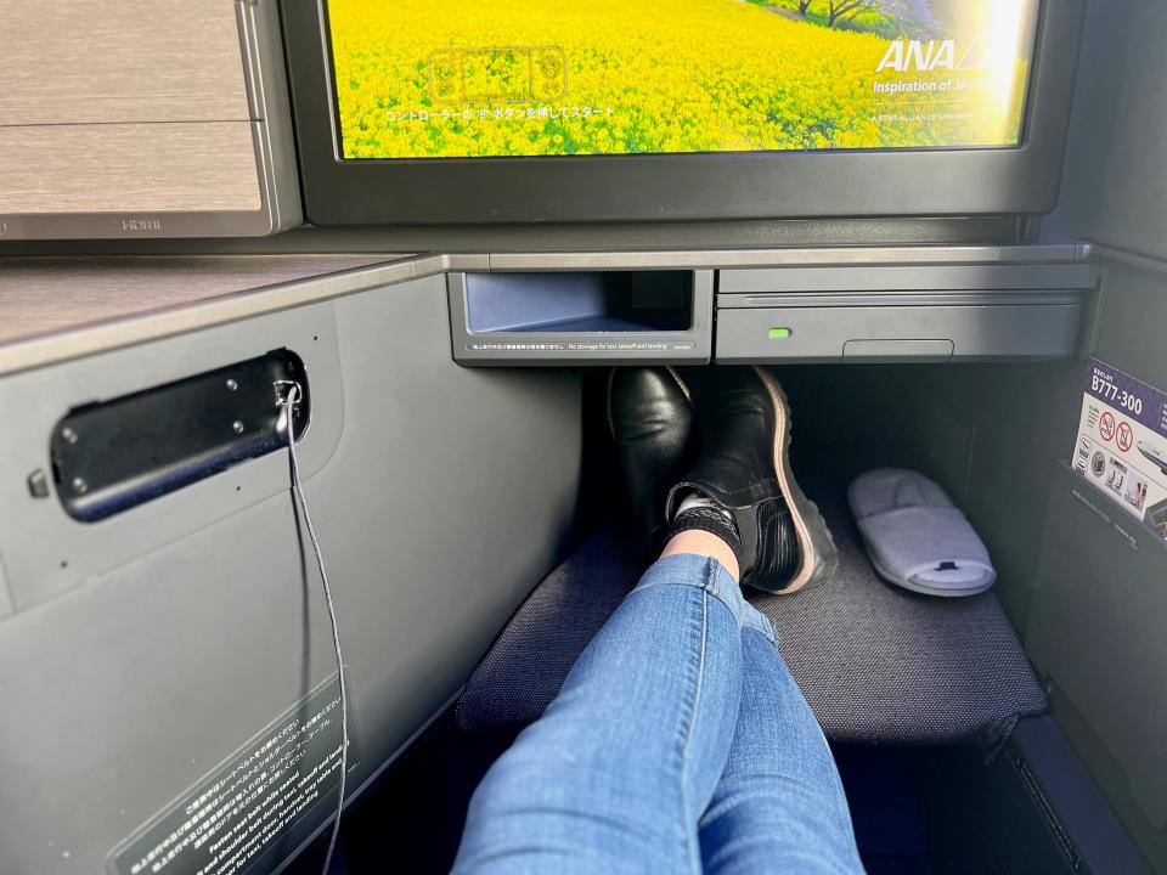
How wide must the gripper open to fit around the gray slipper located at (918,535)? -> 83 millimeters
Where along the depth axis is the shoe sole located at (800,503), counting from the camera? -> 868 millimeters
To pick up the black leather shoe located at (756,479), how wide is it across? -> 109 millimeters
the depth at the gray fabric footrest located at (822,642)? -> 759 millimeters
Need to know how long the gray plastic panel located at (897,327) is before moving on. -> 247 millimeters
